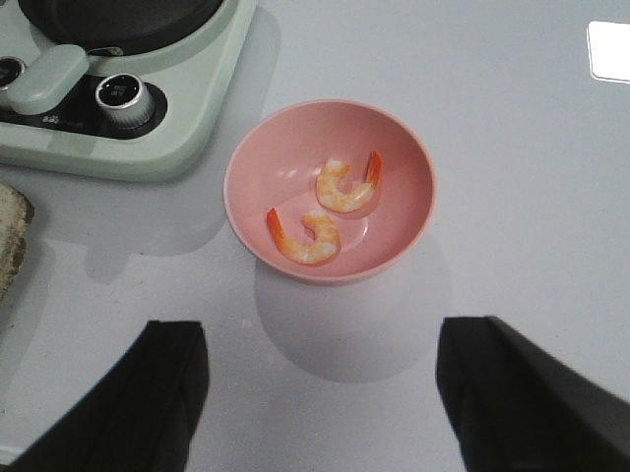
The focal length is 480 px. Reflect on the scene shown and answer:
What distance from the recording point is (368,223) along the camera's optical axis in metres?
0.343

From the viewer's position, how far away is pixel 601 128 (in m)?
0.390

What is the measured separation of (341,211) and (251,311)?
94mm

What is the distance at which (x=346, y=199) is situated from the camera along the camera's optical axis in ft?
1.148

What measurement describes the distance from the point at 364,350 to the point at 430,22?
0.312 meters

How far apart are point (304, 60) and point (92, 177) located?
8.13 inches

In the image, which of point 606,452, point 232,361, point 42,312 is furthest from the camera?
point 42,312

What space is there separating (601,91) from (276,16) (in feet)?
0.966

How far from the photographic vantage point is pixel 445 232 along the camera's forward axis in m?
0.353

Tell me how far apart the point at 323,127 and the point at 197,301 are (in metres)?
0.151

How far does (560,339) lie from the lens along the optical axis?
1.032 ft

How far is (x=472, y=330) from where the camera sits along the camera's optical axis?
0.338 feet

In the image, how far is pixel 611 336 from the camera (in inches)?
12.37

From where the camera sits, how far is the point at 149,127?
1.078 ft

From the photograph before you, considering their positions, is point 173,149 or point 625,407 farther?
point 173,149

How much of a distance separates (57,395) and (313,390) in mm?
162

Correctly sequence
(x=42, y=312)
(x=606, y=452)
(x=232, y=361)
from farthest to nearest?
(x=42, y=312)
(x=232, y=361)
(x=606, y=452)

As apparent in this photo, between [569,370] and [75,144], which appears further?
[75,144]

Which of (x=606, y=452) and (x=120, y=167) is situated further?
(x=120, y=167)

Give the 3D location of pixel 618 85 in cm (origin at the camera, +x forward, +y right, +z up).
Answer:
(41.0, 25.7, 11.7)

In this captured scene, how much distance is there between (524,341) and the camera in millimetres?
95

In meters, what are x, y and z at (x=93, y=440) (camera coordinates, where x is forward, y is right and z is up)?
(0.075, -0.034, -0.033)

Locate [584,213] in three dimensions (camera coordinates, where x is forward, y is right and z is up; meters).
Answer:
(0.355, 0.198, 0.008)
